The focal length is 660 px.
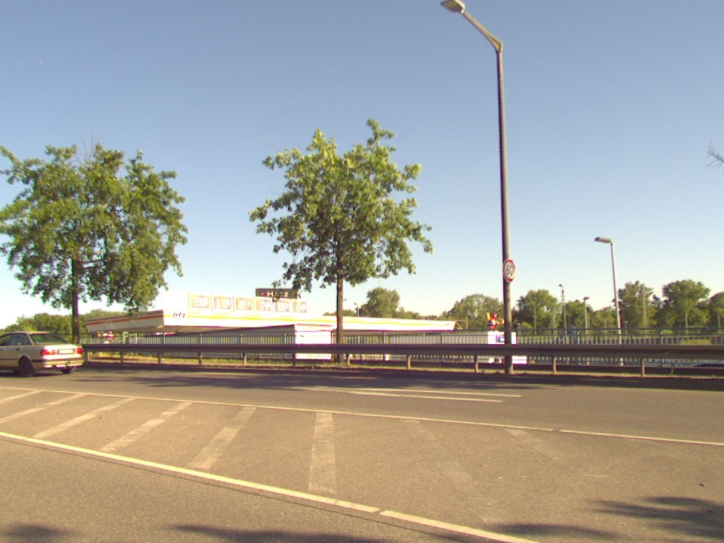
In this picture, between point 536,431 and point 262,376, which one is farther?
point 262,376

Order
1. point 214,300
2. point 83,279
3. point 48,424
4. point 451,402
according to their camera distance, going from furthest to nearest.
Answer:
point 214,300 > point 83,279 > point 451,402 > point 48,424

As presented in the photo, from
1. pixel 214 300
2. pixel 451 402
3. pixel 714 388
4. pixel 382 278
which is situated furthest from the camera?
pixel 214 300

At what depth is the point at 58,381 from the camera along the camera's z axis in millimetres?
18863

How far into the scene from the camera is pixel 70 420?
33.9 ft

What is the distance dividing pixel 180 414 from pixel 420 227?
10141mm

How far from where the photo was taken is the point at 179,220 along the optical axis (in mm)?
27861

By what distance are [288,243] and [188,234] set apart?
11000mm

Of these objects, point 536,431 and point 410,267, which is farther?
point 410,267

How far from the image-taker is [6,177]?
25.9 meters

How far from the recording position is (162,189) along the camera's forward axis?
2775 cm

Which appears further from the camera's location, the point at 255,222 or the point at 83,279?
the point at 83,279

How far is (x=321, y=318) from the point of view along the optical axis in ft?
153

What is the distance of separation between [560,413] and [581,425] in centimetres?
129

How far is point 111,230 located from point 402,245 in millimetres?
12397

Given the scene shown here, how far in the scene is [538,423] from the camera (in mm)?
9470

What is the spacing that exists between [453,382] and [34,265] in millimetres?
18490

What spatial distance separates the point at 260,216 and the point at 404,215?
4157 mm

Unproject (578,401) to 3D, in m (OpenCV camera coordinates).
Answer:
(3.99, 2.35, 12.39)

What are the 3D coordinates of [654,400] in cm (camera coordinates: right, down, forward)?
(526, 227, 1217)

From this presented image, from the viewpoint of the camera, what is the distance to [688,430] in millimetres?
8850

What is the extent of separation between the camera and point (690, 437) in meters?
8.39

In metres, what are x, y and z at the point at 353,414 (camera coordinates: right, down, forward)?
(-0.16, 2.28, 10.72)
